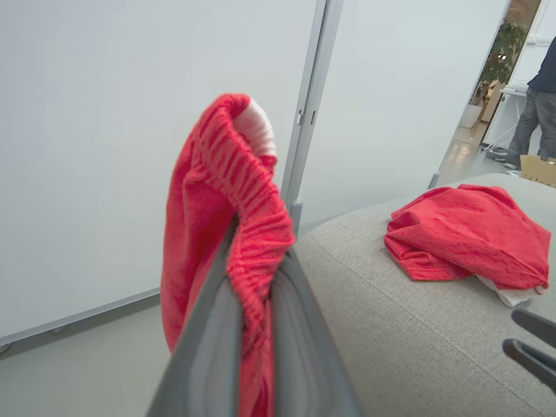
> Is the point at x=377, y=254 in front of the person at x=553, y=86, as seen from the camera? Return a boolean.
True
